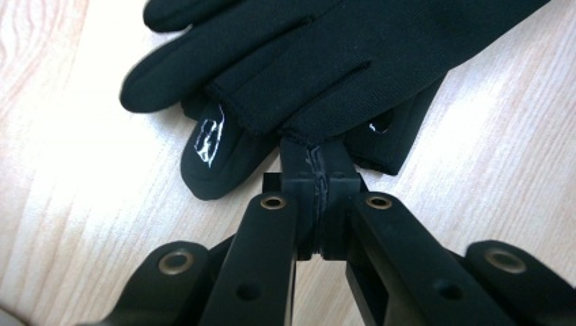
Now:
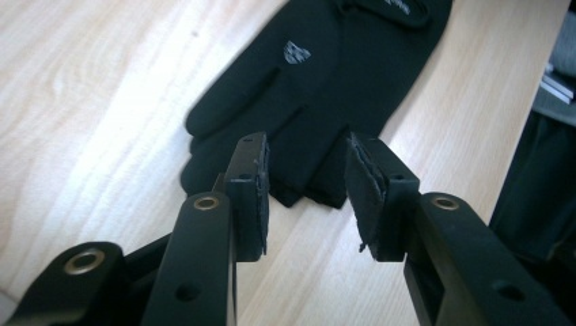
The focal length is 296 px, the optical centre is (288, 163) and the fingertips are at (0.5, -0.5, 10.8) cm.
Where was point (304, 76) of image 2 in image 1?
out of view
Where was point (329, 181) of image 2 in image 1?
[375, 150]
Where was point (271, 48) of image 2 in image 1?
out of view
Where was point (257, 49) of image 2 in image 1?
out of view
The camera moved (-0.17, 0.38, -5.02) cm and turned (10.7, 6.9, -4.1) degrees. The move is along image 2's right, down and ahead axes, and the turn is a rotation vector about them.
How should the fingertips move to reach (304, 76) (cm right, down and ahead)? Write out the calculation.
Same point in image 1: out of view, so can't triangulate
Depth ~ 18.6 cm
Right of the camera = (x - centre x) * depth / focal length = (304 - 288) * 18.6 / 296 = 1.0 cm
Down from the camera = (y - centre y) * depth / focal length = (76 - 163) * 18.6 / 296 = -5.5 cm
From the fingertips = (right, down, depth) - fingertips = (1.0, -5.5, 18.6) - (0.5, -0.5, 10.8) = (0.5, -5.0, 7.8) cm
Between the fingers? no
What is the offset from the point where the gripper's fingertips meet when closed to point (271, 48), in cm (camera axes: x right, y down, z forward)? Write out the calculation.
Same point in image 1: out of view, so can't triangulate
Depth ~ 18.9 cm
Right of the camera = (x - centre x) * depth / focal length = (271 - 288) * 18.9 / 296 = -1.1 cm
Down from the camera = (y - centre y) * depth / focal length = (48 - 163) * 18.9 / 296 = -7.3 cm
From the fingertips = (right, down, depth) - fingertips = (-1.1, -7.3, 18.9) - (0.5, -0.5, 10.8) = (-1.6, -6.8, 8.1) cm
Between the fingers? no
